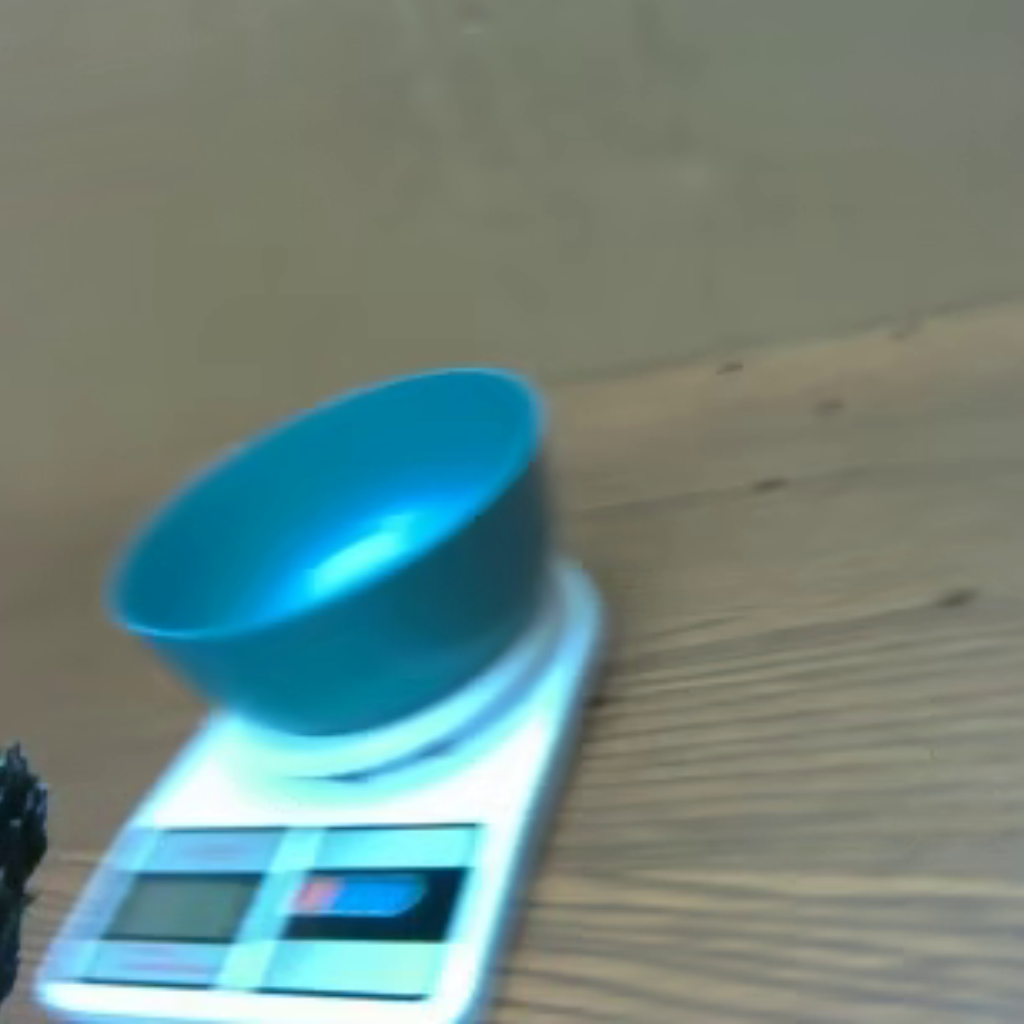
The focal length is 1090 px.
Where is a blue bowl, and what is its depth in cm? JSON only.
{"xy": [289, 540], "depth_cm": 46.3}
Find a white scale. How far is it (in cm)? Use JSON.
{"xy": [302, 895], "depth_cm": 33.8}
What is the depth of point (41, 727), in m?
0.52
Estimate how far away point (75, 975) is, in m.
0.34
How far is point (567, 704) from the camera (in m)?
0.38
